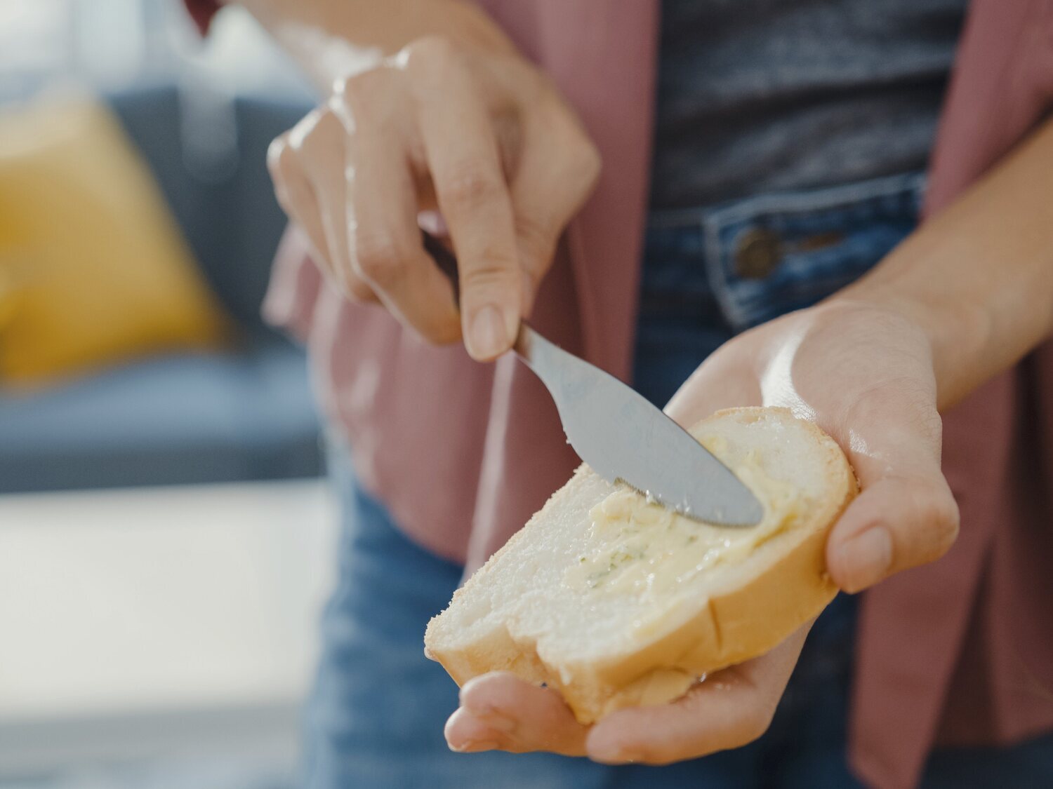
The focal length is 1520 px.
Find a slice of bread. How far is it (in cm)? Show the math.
Location: (655, 576)
Edges: (446, 670), (857, 487)
Size in pixels = √((857 − 446)² + (670 − 487)²) = 450 px
Physical size ≈ 11.0 cm
Distance = focal length × physical size / size in pixels = 1520 × 11.0 / 450 = 37.2 cm
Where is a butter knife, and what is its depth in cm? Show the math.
Location: (627, 429)
Edges: (425, 246), (753, 524)
Size in pixels = √((753 − 425)² + (524 − 246)²) = 430 px
Physical size ≈ 10.9 cm
Distance = focal length × physical size / size in pixels = 1520 × 10.9 / 430 = 38.5 cm
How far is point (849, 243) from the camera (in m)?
0.47
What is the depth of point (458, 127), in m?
0.40
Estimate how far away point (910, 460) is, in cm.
33.7
